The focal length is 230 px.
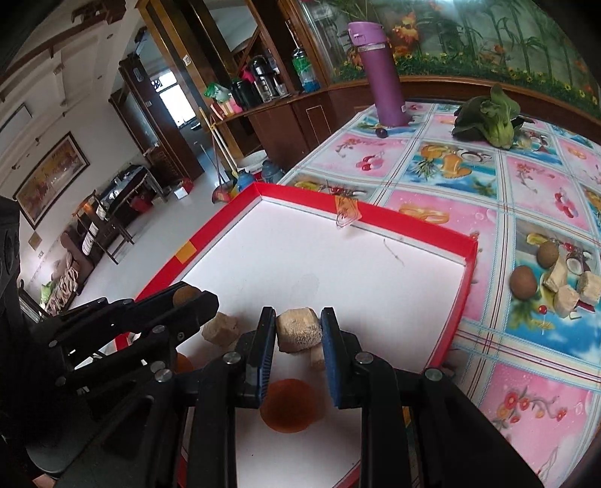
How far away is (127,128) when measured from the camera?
3184 mm

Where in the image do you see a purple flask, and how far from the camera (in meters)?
[383,79], 0.309 meters

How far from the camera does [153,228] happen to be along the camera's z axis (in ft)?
8.606

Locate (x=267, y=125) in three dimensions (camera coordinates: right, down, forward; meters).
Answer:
(-0.211, -0.880, 1.404)

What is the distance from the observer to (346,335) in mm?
96

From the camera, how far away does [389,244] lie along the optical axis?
19.1 cm

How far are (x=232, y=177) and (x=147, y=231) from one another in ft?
5.080

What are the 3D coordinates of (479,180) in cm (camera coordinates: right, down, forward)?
(21.7, -8.8, 20.3)

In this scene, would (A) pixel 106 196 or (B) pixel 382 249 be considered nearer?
(B) pixel 382 249

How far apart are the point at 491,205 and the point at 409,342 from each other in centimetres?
17.4

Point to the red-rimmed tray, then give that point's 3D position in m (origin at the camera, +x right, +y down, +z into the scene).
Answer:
[376, 216], at (0.068, -0.033, 0.192)

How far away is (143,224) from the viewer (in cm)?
294.4

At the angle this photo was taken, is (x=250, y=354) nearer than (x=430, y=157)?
Yes

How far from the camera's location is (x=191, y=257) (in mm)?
254

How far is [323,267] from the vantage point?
0.198 meters

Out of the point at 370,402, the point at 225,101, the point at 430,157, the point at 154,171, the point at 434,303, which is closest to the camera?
the point at 370,402

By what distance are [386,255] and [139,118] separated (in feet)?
15.343

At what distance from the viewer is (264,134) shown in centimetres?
149.9

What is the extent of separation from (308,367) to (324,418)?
0.038 metres
